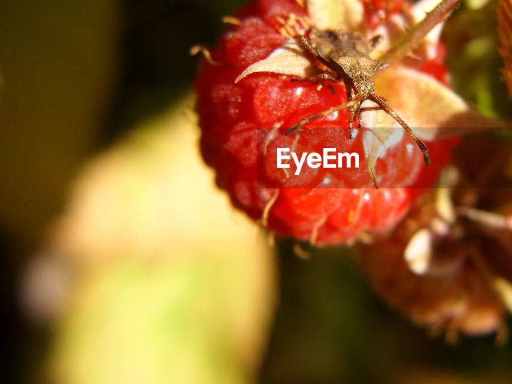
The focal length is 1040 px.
### Not the length, the width: how wide is the raspberry located at x=290, y=102, in cm? Round it.
2 cm.

